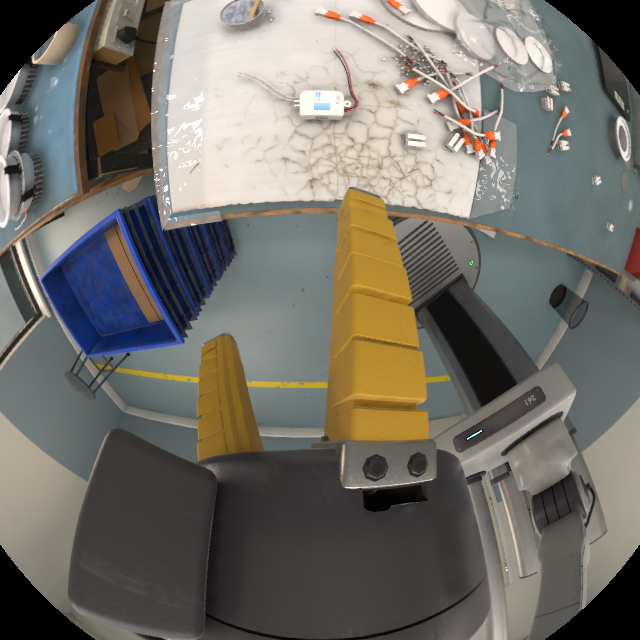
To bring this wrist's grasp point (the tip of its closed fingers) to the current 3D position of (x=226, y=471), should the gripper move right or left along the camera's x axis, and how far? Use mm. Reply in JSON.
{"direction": "left", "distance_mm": 17}

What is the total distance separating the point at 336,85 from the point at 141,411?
120.27 inches

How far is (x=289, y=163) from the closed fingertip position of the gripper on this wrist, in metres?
0.206

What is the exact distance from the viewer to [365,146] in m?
0.220

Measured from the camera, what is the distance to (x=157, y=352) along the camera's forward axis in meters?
1.474

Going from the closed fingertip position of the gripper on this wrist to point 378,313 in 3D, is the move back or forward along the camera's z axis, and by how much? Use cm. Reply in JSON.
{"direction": "back", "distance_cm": 8.9}

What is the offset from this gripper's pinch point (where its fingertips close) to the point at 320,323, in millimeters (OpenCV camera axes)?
(3, 21, 1195)

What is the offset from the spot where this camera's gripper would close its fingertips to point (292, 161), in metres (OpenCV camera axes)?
(-0.031, -0.184, 0.089)

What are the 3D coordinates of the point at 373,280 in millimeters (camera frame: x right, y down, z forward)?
(13, -10, 57)

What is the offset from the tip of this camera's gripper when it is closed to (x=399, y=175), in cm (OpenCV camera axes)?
(9.7, -17.6, 9.8)

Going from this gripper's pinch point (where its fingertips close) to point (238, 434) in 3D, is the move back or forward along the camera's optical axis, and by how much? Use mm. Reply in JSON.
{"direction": "back", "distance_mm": 59}

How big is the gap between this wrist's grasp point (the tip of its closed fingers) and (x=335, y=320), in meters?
0.075

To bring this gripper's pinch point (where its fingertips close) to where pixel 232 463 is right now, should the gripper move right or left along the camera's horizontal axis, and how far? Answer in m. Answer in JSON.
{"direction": "left", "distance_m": 0.016}

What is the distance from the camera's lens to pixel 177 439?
6.059 feet

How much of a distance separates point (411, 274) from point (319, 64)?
0.828 m

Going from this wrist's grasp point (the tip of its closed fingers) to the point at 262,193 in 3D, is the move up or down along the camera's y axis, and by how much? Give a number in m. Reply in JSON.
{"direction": "up", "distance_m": 0.152}

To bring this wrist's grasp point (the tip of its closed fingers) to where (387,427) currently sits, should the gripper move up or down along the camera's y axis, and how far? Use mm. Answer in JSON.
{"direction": "down", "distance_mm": 20}

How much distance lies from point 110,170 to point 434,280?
1.104 meters

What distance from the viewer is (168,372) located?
1.609m

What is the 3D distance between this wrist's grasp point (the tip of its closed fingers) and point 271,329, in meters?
1.248
